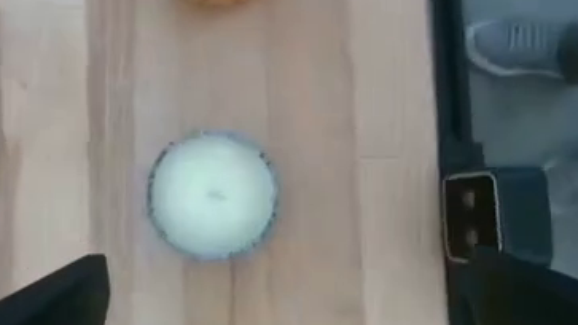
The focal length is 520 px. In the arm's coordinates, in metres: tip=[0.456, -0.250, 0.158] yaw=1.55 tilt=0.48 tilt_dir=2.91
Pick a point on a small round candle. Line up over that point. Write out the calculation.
Small round candle: at (212, 187)
Going straight down, the gripper lands at: (230, 254)
Error right in the image ≈ -0.009 m
Error up in the image ≈ 0.031 m
Image right, in the arm's axes = (cos(yaw), sin(yaw)) = (cos(1.55), sin(1.55)) = (0.021, 1.000)
Image up, in the arm's axes = (-sin(yaw), cos(yaw)) = (-1.000, 0.021)
Move = error right · image right + error up · image up = -0.009 · (0.021, 1.000) + 0.031 · (-1.000, 0.021) = (-0.031, -0.008) m
Target = tip + move = (0.456, -0.250) + (-0.031, -0.008) = (0.425, -0.258) m
Distance to move = √((-0.031)² + (-0.008)²) = 0.032 m
Already lined up (within 0.02 m)? 0.032 ≥ 0.02, so no
